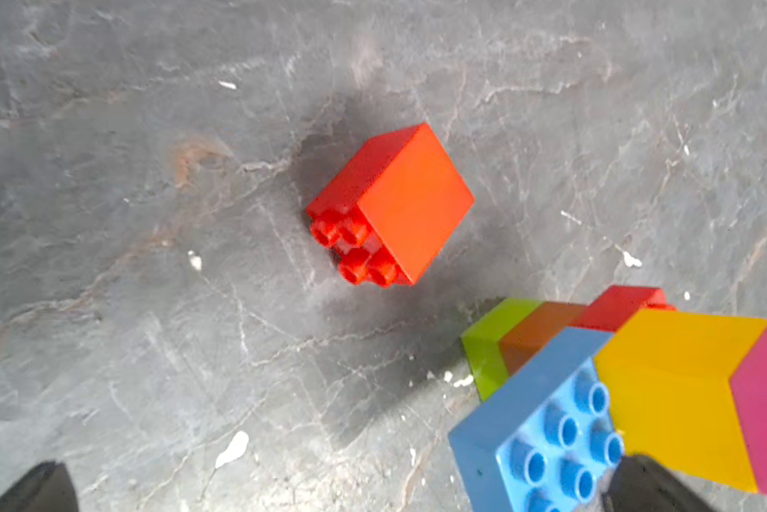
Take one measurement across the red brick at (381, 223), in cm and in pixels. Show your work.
True size ~ 5.0 cm
Edges: (340, 268), (446, 153)
Apparent size = sqrt((446 - 340)**2 + (268 - 153)**2) = 156 px
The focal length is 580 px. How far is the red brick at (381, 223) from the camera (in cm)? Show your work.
Depth = focal length * true size / apparent size = 580 * 5.0 / 156 = 18.6 cm
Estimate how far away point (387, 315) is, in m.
0.21
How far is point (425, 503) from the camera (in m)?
0.21
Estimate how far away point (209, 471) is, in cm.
17.2
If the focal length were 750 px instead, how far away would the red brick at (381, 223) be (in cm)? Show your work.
Depth = focal length * true size / apparent size = 750 * 5.0 / 156 = 24.0 cm
